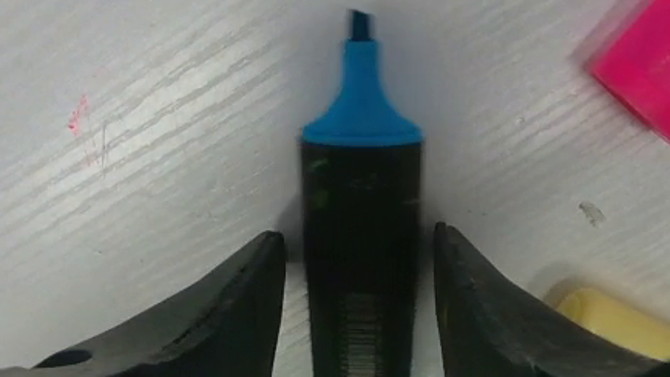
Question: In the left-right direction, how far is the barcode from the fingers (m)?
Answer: 0.001 m right

